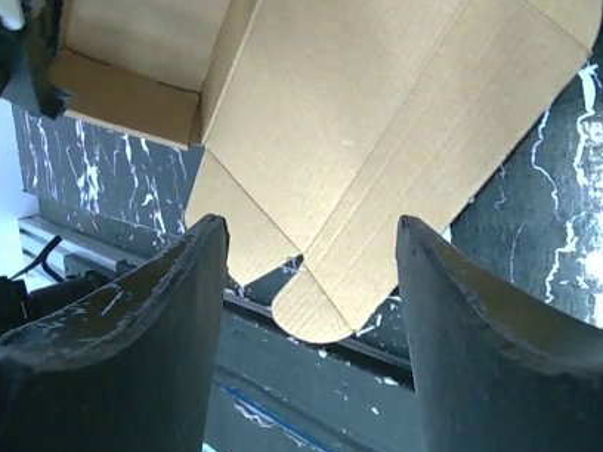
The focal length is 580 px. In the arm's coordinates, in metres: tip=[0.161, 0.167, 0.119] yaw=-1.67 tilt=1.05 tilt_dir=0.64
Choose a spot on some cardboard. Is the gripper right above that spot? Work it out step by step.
Cardboard: at (283, 8)
Where the gripper would land: (533, 177)
Gap right in the picture ≈ -0.142 m
Gap up in the picture ≈ 0.070 m
Picture right, in the arm's axes = (cos(yaw), sin(yaw)) = (cos(-1.67), sin(-1.67)) = (-0.099, -0.995)
Picture up, in the arm's axes = (-sin(yaw), cos(yaw)) = (0.995, -0.099)
Move = gap right × picture right + gap up × picture up = -0.142 × (-0.099, -0.995) + 0.070 × (0.995, -0.099) = (0.084, 0.134) m
New position = tip + move = (0.161, 0.167) + (0.084, 0.134) = (0.245, 0.301) m
Length of the move = √(0.084² + 0.134²) = 0.158 m
Lined up (within 0.02 m)? 0.158 ≥ 0.02, so no
